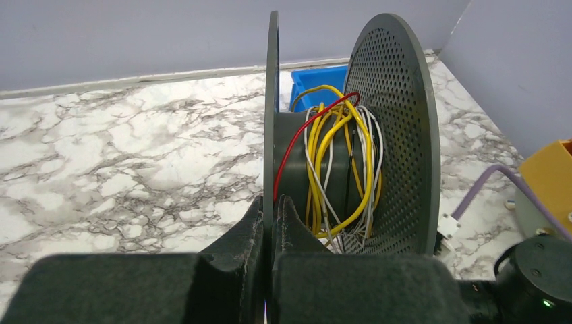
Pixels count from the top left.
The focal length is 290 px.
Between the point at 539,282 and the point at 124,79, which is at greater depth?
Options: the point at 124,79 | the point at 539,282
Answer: the point at 124,79
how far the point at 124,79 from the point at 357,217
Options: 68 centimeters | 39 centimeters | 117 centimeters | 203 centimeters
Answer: 68 centimeters
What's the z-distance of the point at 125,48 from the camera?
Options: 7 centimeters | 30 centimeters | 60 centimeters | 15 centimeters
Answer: 60 centimeters
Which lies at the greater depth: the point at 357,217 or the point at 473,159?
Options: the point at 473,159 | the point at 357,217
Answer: the point at 473,159
